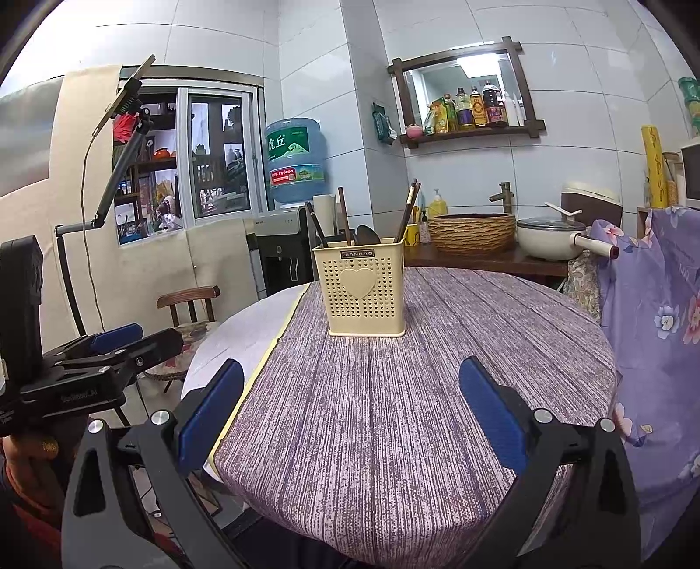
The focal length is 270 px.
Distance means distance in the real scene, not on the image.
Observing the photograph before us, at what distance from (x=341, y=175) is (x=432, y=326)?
3.084 feet

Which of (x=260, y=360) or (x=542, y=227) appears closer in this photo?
(x=260, y=360)

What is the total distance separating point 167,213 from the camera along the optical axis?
3.309ft

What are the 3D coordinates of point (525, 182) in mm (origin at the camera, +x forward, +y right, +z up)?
(1026, 836, 482)

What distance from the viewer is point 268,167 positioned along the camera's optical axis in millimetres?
1097

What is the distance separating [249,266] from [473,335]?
3.562 ft

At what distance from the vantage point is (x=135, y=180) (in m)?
0.842

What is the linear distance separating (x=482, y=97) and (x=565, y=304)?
1069mm

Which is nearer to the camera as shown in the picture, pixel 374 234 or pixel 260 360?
pixel 260 360

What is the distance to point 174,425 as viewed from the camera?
2.46 inches

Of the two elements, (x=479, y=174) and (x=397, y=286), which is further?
(x=479, y=174)

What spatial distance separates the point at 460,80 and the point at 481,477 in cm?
155.8

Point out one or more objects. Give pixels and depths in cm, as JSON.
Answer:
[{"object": "white pot", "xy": [551, 238], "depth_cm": 67.9}, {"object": "woven basket", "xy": [472, 231], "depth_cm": 88.3}, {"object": "dark spoon", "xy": [366, 234], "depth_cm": 44.4}, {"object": "round table", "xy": [393, 416], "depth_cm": 26.0}, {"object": "cream perforated utensil holder", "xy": [362, 293], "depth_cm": 42.7}]

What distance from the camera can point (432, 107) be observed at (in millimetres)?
1104

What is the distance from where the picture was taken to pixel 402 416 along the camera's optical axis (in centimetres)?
25.8

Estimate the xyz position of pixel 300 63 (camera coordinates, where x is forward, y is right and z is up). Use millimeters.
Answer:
(1091, -272, 1198)

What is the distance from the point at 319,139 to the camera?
1101mm

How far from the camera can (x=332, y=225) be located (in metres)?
1.046
